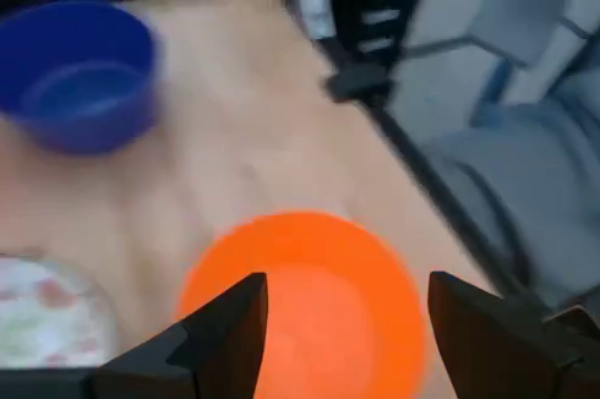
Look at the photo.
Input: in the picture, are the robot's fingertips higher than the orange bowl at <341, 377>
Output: yes
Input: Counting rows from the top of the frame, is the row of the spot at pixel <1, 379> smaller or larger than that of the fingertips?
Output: larger
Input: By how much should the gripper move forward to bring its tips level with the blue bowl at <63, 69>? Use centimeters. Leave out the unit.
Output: 20.7
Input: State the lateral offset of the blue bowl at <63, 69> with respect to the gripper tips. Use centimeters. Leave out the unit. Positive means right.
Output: -19.3
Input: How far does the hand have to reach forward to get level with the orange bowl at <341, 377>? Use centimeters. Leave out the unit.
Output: 6.9
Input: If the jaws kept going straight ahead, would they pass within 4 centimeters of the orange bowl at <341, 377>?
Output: no
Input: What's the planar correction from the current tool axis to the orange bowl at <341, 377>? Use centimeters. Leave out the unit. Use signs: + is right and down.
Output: 0.3, 8.9
